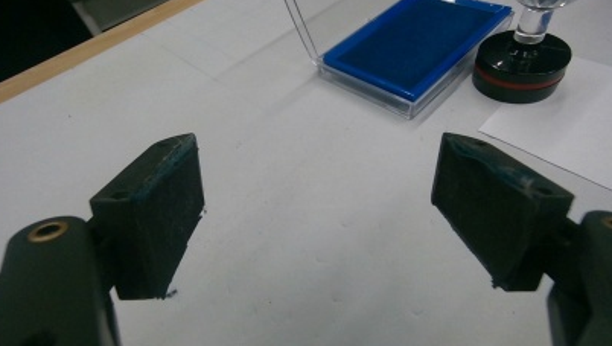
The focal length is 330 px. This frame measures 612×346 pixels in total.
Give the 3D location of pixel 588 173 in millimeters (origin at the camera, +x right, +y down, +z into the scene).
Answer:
(152, 0, 179)

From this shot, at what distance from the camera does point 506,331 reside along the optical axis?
13.8 cm

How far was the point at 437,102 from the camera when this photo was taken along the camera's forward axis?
0.23 m

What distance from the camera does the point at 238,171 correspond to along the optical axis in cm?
21.3

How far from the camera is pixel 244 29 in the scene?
33.4cm

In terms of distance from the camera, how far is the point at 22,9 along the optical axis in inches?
47.90

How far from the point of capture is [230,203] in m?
0.20

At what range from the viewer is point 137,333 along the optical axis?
6.15 inches

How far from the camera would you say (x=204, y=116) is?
0.25 metres

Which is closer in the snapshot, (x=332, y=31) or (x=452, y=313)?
(x=452, y=313)

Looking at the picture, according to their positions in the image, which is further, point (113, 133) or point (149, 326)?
point (113, 133)

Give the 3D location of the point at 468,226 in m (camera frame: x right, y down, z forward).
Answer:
(0.044, 0.014, 0.090)

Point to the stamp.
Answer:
[521, 61]

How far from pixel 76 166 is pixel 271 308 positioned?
7.22 inches

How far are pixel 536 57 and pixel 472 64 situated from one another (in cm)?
4.5

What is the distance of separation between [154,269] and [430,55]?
23.2 centimetres

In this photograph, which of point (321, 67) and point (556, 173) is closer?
point (556, 173)

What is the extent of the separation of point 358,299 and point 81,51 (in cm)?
43.7
